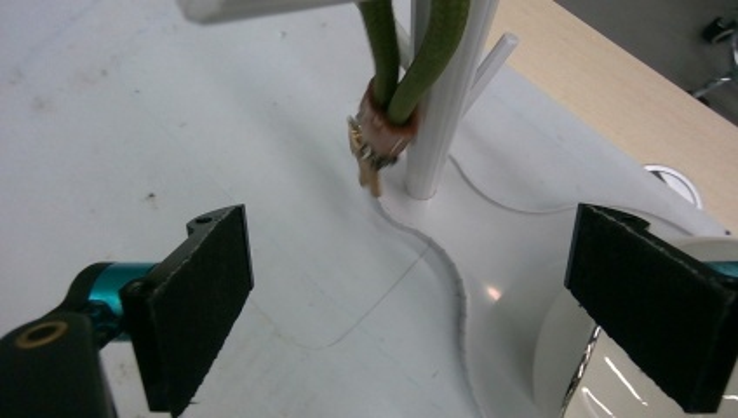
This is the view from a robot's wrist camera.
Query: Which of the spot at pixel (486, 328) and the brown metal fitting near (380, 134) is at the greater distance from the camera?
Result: spot at pixel (486, 328)
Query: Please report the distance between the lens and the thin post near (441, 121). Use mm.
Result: 149
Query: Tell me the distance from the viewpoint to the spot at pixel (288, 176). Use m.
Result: 0.264
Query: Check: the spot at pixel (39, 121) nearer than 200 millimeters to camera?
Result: no
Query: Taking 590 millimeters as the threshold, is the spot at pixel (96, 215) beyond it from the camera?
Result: no
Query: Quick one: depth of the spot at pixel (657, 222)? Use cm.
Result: 23.6
